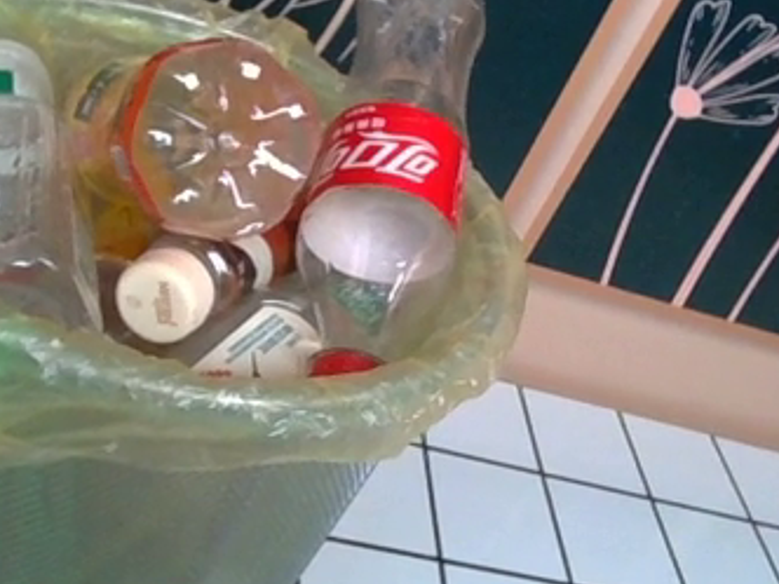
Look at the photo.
> Does a push to the right in the image carry the white cap at (167, 292) toward or away from the red label at (397, 146)?
toward
> To shrink the gap between the red label at (397, 146) and the white cap at (167, 292), which way in the picture should the red label at (397, 146) be slid, left or right?
left
